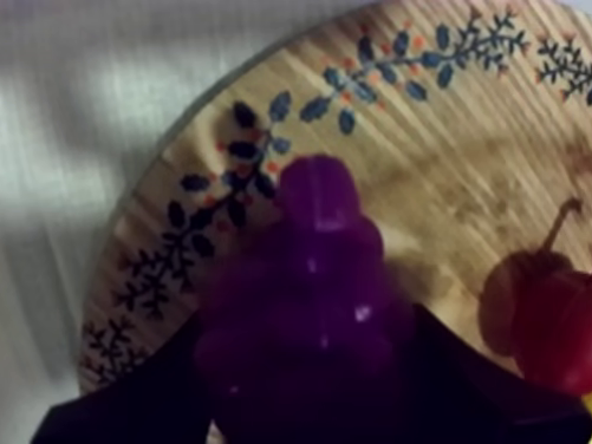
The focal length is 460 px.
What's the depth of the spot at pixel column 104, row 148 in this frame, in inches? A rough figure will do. 5
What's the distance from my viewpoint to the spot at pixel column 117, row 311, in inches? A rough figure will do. 5
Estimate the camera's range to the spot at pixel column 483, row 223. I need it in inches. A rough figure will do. 6
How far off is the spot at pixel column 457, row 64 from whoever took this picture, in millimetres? 133
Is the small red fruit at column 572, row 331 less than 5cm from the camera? No
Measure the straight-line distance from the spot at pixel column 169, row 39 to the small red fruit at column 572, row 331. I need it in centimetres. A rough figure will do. 16
